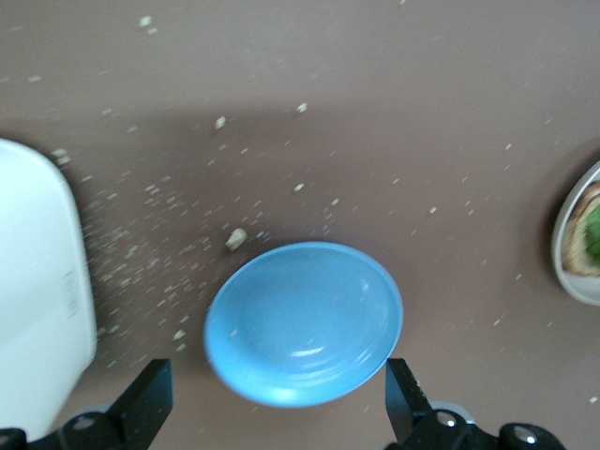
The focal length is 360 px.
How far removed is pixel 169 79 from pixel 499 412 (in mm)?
571

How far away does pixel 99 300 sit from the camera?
1.125 feet

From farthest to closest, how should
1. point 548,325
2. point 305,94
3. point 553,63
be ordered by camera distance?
point 548,325, point 553,63, point 305,94

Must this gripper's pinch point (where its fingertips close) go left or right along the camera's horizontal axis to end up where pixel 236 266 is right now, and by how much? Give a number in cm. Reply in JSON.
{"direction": "left", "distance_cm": 5.4}

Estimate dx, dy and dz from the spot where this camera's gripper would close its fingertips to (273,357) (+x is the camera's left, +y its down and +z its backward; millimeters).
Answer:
(22, 78, -231)

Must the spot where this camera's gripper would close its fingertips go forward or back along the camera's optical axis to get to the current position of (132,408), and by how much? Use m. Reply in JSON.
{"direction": "back", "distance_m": 0.048}

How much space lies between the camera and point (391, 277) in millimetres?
381

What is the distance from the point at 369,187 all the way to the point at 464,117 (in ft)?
0.347

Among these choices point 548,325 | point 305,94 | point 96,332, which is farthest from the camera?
point 548,325

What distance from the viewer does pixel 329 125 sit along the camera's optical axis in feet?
1.029

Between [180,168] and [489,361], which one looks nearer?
[180,168]

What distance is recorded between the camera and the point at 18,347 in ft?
0.736

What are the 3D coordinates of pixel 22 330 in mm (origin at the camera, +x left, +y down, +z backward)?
(178, 64, -228)

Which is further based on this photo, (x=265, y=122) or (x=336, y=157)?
(x=336, y=157)

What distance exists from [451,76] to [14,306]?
14.40 inches

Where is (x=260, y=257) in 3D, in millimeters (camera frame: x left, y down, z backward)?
(38, 25, -325)

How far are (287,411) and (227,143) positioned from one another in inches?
12.70

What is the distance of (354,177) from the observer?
335 mm

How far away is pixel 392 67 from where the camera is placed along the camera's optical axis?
30.3 centimetres

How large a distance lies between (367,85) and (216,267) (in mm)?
214

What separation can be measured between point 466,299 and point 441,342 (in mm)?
63

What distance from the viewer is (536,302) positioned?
0.430m

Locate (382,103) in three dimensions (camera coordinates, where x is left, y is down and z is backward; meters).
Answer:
(-0.069, -0.109, -0.313)

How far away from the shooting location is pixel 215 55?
28.0cm

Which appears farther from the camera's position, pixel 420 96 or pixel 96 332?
pixel 96 332

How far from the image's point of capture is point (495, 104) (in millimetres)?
328

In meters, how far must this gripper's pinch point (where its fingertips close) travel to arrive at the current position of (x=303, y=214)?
0.194
